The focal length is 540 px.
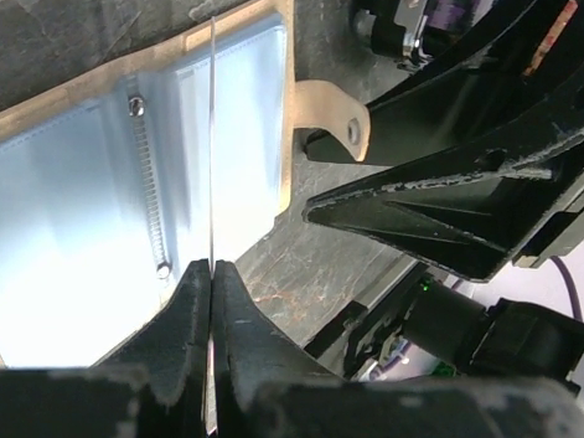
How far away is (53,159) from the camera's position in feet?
0.474

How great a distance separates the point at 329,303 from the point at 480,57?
0.690 feet

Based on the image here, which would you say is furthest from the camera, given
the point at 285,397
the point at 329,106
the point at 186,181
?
the point at 329,106

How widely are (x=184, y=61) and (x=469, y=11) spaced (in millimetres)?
133

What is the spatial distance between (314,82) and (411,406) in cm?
20.2

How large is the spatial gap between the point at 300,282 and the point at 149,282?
0.141 meters

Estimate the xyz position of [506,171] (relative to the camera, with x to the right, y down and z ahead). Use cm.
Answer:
(7.0, -1.6, 18.8)

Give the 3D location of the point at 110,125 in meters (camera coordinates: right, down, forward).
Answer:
(-0.055, -0.028, 0.157)

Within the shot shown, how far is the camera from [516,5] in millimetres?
207

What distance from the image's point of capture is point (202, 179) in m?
0.184

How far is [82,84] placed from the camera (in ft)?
0.473

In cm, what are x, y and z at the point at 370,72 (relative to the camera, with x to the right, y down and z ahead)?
(3.9, -7.6, 28.2)

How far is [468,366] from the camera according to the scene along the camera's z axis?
470mm

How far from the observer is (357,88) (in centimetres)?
27.9

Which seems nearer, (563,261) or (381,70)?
(381,70)

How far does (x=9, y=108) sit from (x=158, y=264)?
92 mm

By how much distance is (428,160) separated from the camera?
20.6cm

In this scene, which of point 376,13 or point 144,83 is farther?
point 376,13

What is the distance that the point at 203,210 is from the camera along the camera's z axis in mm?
191

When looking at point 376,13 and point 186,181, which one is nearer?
point 186,181

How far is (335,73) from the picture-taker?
0.255m

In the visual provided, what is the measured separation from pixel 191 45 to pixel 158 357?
11.5 centimetres

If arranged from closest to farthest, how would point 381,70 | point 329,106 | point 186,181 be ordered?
point 186,181
point 329,106
point 381,70
